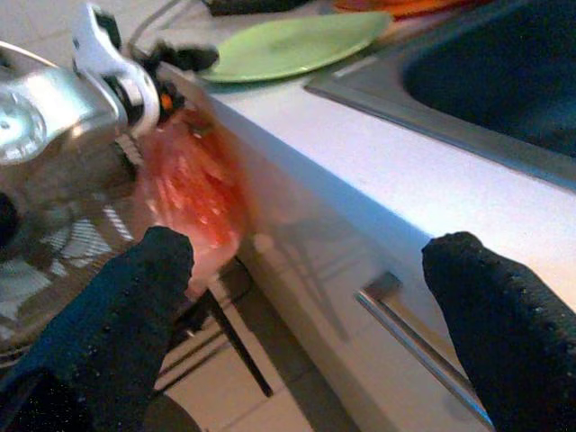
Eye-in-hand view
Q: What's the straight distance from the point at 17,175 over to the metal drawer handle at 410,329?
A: 28.6 centimeters
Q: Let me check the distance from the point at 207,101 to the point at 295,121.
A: 16.2 centimeters
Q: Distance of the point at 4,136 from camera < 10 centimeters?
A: No
